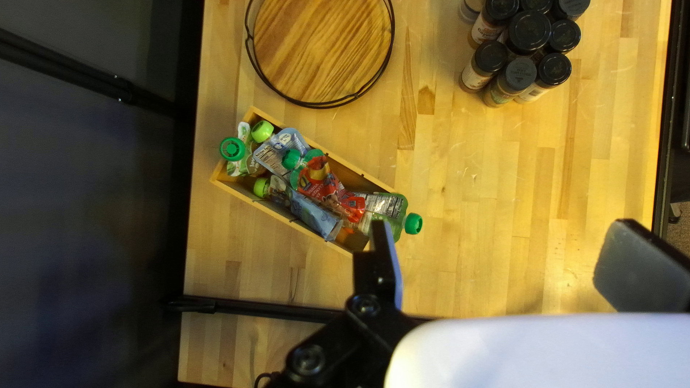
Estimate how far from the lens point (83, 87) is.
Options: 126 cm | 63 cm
63 cm

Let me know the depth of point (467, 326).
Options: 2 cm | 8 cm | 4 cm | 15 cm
8 cm

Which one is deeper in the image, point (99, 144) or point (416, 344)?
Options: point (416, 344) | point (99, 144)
point (99, 144)

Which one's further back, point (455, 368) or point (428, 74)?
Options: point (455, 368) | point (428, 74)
point (428, 74)

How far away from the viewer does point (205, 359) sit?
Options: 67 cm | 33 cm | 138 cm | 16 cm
67 cm

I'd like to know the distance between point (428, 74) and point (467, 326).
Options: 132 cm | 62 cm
62 cm

